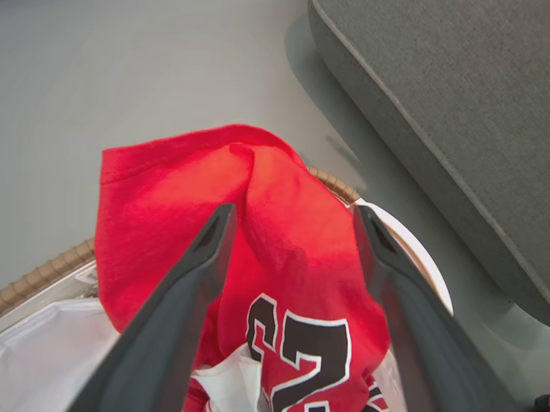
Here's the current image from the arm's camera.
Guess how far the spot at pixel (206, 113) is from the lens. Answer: 387 mm from the camera.
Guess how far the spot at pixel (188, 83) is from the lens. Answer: 394 mm from the camera.
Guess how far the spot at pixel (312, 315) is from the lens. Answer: 162 mm from the camera.
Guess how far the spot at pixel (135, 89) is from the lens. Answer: 371 mm from the camera.
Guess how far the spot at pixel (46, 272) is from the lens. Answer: 165 mm from the camera.
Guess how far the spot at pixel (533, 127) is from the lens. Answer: 218 mm from the camera.
